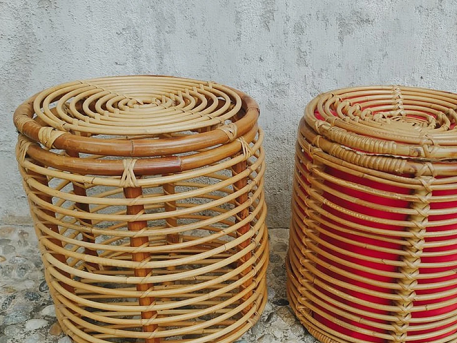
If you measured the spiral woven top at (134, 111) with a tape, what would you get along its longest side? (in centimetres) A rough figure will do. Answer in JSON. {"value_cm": 40}
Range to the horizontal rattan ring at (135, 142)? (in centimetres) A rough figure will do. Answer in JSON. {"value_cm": 101}
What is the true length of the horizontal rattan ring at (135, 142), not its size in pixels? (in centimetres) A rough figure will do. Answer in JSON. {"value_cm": 36}
